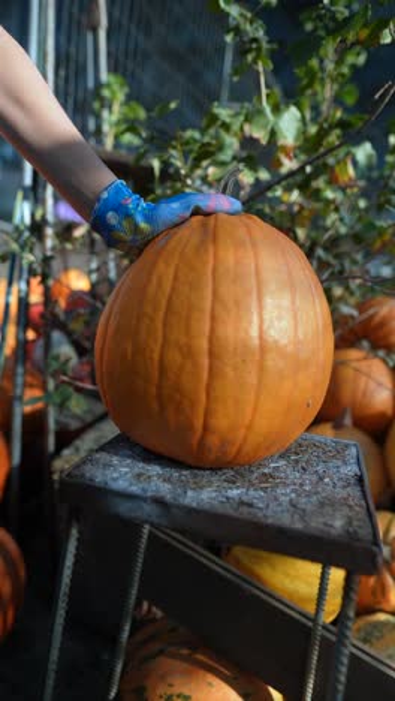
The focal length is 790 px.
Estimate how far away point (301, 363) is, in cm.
88.4
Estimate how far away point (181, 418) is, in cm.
86.9
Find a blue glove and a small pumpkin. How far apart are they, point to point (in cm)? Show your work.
Blue glove: pixel (148, 216), depth ≈ 91.5 cm
Small pumpkin: pixel (216, 343), depth ≈ 85.7 cm
Gap in the image plane ≈ 16.6 cm
Depth gap = 91.5 - 85.7 = 5.8 cm
Distance = √(gap in the image plane² + depth gap²) = √(16.6² + 5.8²) = 17.6 cm
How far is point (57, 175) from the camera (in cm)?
92.8
